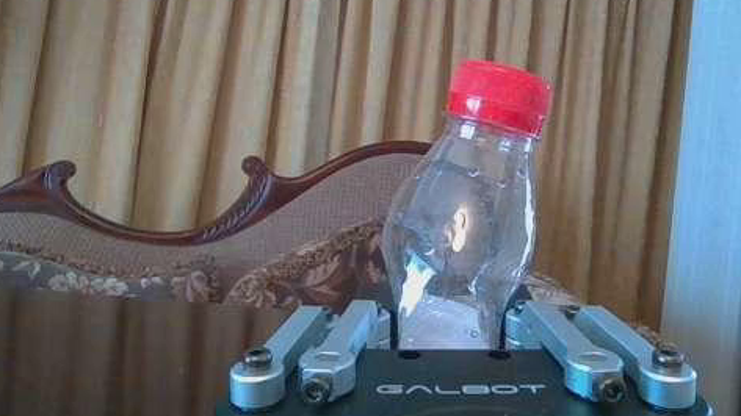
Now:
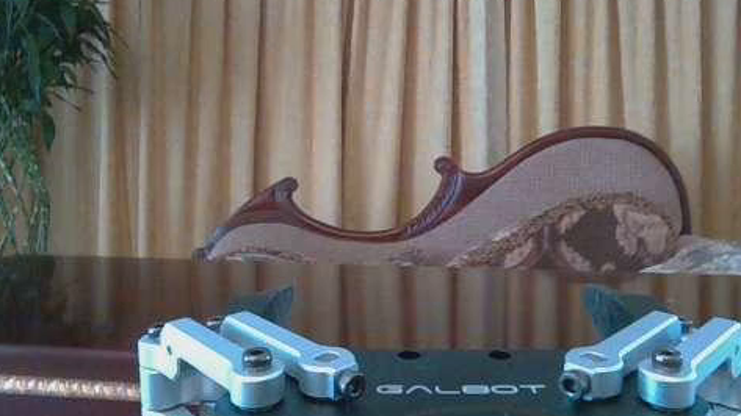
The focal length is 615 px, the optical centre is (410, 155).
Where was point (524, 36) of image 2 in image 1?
[357, 38]
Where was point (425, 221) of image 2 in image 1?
[225, 225]
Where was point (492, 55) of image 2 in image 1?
[322, 53]
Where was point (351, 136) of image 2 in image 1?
[153, 120]
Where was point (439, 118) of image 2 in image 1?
[256, 112]
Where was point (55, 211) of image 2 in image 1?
out of view
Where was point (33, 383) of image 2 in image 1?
out of view
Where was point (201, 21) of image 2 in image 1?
out of view
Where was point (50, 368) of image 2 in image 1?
out of view
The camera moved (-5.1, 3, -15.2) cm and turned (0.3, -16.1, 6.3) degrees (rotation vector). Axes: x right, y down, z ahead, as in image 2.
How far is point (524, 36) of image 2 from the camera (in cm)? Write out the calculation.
Match in image 1: (357, 38)
Lens distortion: small
With the camera's turn undone = (357, 38) rotated by (-0.3, 16.1, -6.3) degrees = (518, 37)
Parallax in x = 518 - 524 = -6 px, too small to triangulate
Depth by eye ≈ 265.6 cm
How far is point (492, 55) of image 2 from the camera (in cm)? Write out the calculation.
Match in image 1: (322, 53)
Lens distortion: small
With the camera's turn undone = (322, 53) rotated by (-0.3, 16.1, -6.3) degrees = (485, 57)
Parallax in x = 485 - 492 = -7 px, too small to triangulate
Depth by eye ≈ 262.1 cm
